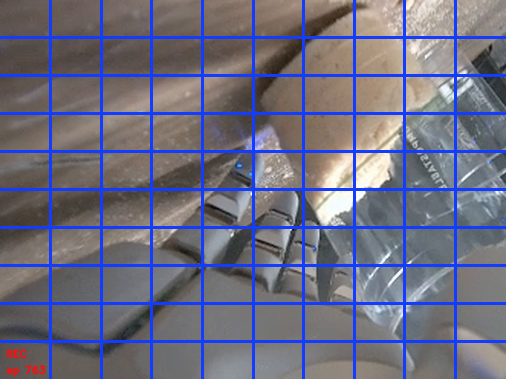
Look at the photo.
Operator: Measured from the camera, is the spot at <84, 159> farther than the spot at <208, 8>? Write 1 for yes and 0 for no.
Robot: 1
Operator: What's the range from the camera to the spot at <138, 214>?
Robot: Maybe 0.188 meters.
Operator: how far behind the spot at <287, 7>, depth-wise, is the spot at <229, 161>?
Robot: Roughly 0.101 meters farther from the camera.
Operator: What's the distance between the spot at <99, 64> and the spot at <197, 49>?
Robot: roughly 0.025 meters
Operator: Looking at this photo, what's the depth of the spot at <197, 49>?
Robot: 0.099 meters.
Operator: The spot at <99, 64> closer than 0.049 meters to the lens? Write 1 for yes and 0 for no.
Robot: 0
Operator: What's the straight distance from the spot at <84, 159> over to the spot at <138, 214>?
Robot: I'd say 0.076 meters.
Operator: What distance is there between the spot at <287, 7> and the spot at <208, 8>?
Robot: approx 0.029 meters
